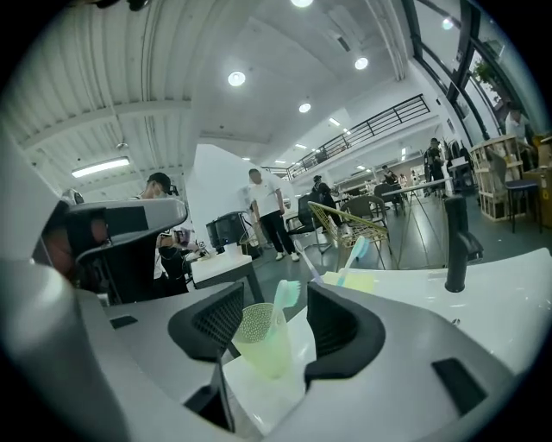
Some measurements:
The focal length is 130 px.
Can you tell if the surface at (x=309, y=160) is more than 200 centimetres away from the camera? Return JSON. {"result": true}
